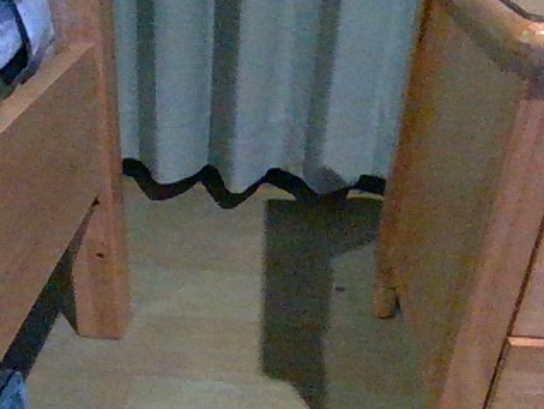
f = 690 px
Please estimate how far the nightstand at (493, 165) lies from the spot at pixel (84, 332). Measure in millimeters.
585mm
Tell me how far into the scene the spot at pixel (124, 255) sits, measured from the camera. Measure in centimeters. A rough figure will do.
85cm
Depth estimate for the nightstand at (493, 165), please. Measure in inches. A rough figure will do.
19in
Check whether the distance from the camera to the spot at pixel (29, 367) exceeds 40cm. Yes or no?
yes
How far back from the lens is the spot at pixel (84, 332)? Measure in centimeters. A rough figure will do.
87cm
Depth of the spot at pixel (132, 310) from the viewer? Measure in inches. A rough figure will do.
36in
